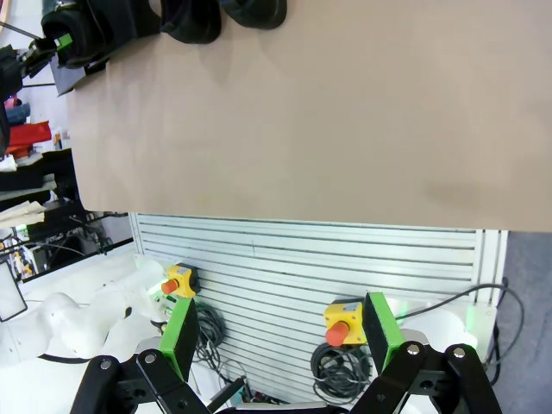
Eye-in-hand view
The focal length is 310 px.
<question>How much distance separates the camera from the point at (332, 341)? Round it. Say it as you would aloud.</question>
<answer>Fifty-four centimetres</answer>
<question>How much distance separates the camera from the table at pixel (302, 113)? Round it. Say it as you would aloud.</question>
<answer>Forty-three centimetres</answer>
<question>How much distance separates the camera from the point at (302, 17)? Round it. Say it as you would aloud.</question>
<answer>Thirty-nine centimetres</answer>
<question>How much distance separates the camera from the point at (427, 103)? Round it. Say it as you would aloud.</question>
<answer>Thirty-four centimetres</answer>
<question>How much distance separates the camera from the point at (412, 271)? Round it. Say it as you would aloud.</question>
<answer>Fifty-three centimetres</answer>
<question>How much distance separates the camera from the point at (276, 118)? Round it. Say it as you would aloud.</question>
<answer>Forty-five centimetres</answer>
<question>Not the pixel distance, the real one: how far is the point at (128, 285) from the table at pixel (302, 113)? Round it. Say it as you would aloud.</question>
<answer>Seventy-two centimetres</answer>
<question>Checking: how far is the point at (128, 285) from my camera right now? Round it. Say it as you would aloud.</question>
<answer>Eighty-four centimetres</answer>
